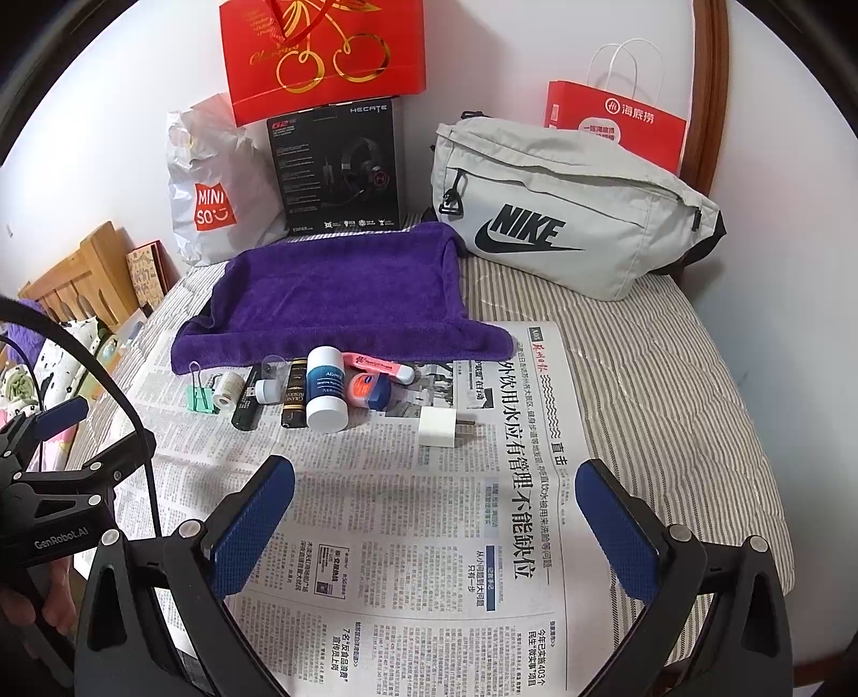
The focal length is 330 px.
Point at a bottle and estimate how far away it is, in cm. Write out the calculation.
Position in the image: (326, 369)
Edges: (307, 389), (344, 389)
Size in the image = 344 - 307 = 37 px
Real size ≈ 3.2 cm
Depth = focal length * real size / size in the image = 330 * 3.2 / 37 = 28.5 cm
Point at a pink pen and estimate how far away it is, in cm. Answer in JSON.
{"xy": [403, 373], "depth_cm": 30.6}
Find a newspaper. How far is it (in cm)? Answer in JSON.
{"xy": [412, 570], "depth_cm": 19.6}
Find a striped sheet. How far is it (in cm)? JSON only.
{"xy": [665, 417], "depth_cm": 27.5}
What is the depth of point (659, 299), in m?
0.408
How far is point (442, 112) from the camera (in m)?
0.441
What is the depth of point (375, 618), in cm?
17.2
